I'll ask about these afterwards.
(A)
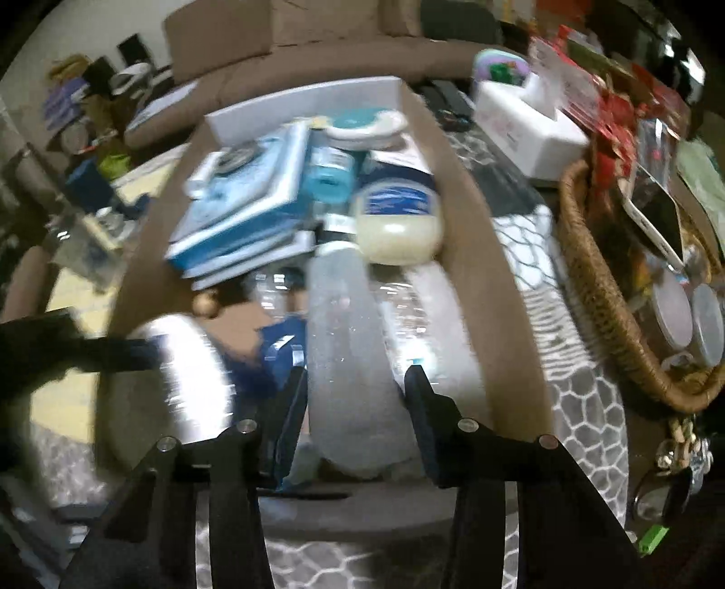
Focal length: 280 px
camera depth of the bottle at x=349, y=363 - 0.12 m
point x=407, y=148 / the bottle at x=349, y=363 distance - 0.23 m
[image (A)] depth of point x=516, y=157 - 0.28 m
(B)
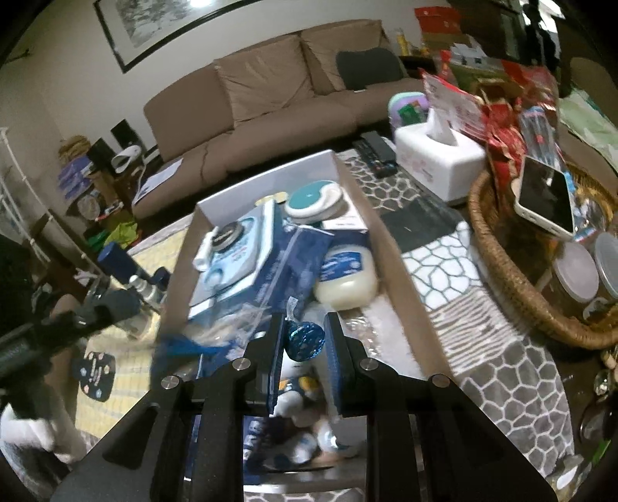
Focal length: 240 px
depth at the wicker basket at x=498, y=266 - 0.18 m
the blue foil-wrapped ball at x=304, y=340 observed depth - 0.11 m
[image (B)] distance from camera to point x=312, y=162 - 0.36 m
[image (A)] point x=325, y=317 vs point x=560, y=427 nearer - point x=325, y=317
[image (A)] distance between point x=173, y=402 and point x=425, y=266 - 0.20 m
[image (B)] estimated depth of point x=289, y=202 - 0.31 m
